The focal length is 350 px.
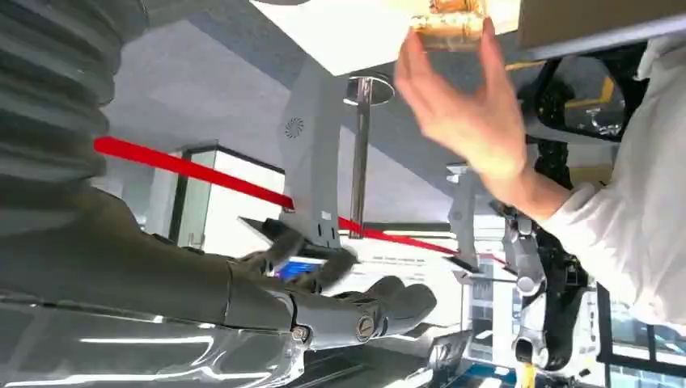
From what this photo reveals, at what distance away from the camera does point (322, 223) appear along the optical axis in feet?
4.468

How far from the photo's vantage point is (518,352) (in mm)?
1499
